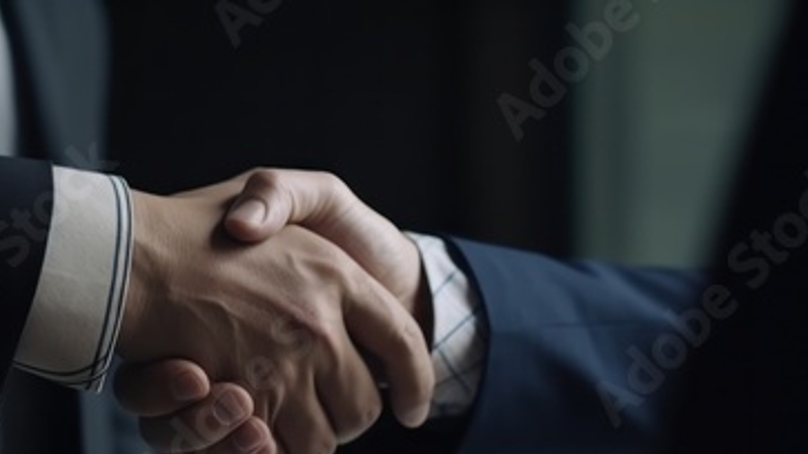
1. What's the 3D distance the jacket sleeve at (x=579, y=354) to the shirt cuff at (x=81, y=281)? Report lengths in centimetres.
28.1 cm
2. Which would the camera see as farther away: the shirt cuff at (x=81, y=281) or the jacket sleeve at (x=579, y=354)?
The jacket sleeve
